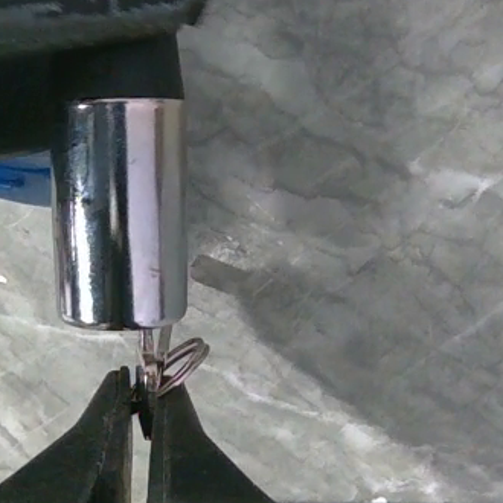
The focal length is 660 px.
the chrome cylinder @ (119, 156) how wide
approx. 2.3 centimeters
